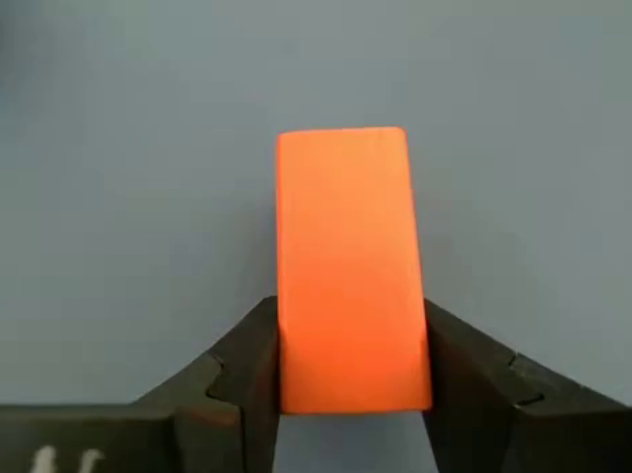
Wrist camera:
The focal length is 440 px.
Tell me the distance from the viewpoint to the spot at pixel (113,27). Use mm. Digits only.
Answer:
145
which of the spot at pixel (330,319) and the spot at pixel (96,115) does the camera see from farther away
Answer:
spot at pixel (96,115)
Give me the depth of the spot at pixel (169,237). Use mm. Digits only.
Answer:
120
What's the z-distance of the spot at pixel (440,253) from the camera? Use mm. Digits only.
Answer:
127
Quick one: depth of the spot at pixel (456,165)? Use mm. Digits only.
Answer:
138
